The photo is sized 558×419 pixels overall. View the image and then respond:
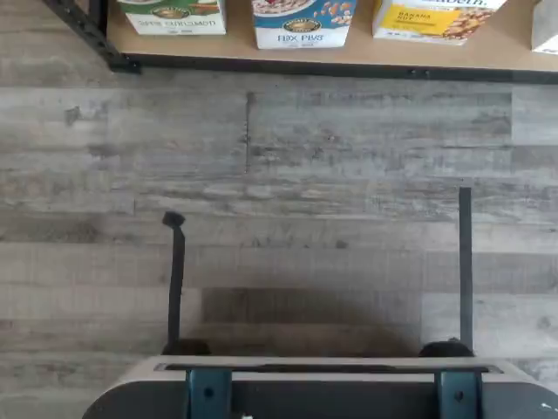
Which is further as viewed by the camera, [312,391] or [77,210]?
[77,210]

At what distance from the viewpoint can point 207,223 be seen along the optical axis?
84.8 cm

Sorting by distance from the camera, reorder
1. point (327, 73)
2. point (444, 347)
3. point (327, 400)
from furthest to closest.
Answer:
point (327, 73) > point (444, 347) > point (327, 400)

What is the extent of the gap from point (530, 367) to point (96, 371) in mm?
697

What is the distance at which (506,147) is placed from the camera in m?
0.849

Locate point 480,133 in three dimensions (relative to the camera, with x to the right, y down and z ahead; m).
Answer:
(0.312, -0.136, 0.849)

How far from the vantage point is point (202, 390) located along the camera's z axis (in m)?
0.491

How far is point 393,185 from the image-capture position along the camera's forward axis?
846 millimetres

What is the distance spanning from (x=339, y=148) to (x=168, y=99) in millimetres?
287

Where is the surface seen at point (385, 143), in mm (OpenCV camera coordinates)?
(160, -121, 847)

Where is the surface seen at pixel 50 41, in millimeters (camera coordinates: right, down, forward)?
(-380, -285, 852)

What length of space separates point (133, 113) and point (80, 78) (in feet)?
0.331

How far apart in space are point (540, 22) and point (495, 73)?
0.301ft

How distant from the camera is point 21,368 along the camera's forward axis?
0.849m

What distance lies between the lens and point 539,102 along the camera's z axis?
853mm

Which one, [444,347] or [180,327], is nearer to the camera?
[444,347]

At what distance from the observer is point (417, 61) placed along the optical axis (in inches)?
30.44

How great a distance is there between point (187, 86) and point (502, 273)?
1.928 feet

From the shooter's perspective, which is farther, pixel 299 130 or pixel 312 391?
pixel 299 130

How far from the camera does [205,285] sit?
0.848 m

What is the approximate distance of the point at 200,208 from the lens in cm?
84.8

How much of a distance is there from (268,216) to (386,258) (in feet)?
0.661

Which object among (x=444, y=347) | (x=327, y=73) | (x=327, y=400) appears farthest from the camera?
(x=327, y=73)
